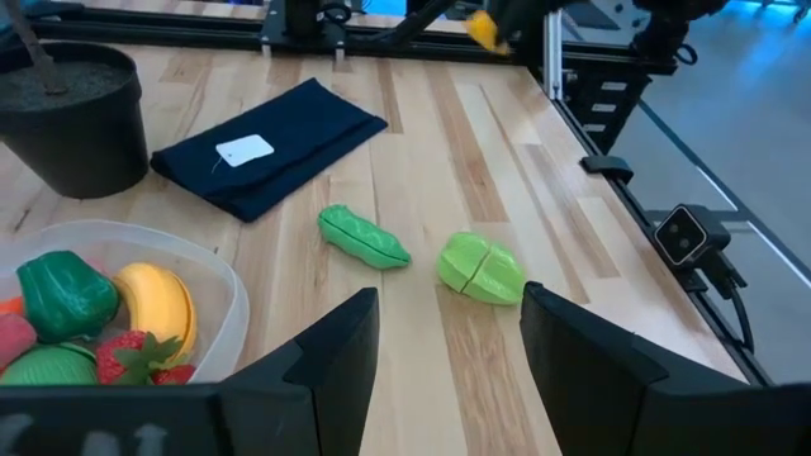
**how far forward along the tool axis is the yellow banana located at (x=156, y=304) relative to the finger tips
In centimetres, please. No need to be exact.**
The yellow banana located at (x=156, y=304) is 13 centimetres ahead.

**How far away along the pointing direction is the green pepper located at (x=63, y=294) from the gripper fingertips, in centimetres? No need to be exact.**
It's 12 centimetres.

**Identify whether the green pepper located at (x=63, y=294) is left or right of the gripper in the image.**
Left.

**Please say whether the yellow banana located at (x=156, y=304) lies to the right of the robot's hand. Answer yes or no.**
no

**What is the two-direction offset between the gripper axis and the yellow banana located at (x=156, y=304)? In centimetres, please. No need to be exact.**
The alignment correction needed for the yellow banana located at (x=156, y=304) in the tool frame is 17 centimetres to the left and 8 centimetres down.

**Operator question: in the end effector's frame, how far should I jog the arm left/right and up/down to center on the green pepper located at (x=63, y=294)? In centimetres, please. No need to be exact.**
To center the green pepper located at (x=63, y=294) on the tool axis, the gripper moves 22 centimetres to the left and 6 centimetres down.

